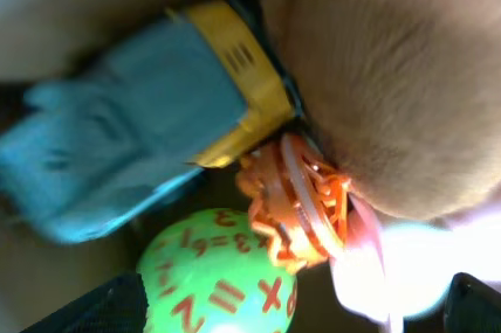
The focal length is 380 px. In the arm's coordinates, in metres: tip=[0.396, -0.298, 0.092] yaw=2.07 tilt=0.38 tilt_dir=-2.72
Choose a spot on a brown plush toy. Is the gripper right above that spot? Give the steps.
Brown plush toy: pixel (409, 28)
Spot straight below the gripper: (282, 255)
Gap right in the picture ≈ 0.031 m
Gap up in the picture ≈ 0.066 m
Picture right, in the arm's axes = (cos(yaw), sin(yaw)) = (cos(2.07), sin(2.07)) = (-0.479, 0.878)
Picture up, in the arm's axes = (-sin(yaw), cos(yaw)) = (-0.878, -0.479)
Move = gap right * picture right + gap up * picture up = 0.031 * (-0.479, 0.878) + 0.066 * (-0.878, -0.479) = (-0.073, -0.004) m
Goal = tip + move = (0.396, -0.298) + (-0.073, -0.004) = (0.323, -0.302) m
Distance to move = sqrt((-0.073)^2 + (-0.004)^2) = 0.073 m
Lined up (within 0.02 m)? 0.073 >= 0.02, so no
